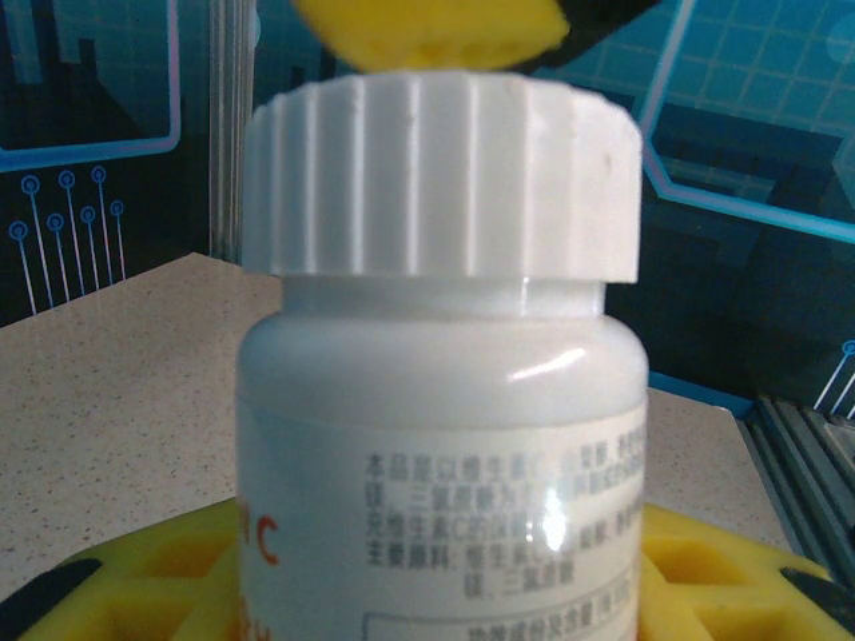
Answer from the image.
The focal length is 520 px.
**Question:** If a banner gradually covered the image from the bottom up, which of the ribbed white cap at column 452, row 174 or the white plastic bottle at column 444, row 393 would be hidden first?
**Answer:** the white plastic bottle

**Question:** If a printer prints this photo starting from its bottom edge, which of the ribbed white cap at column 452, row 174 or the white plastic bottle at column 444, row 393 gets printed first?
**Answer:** the white plastic bottle

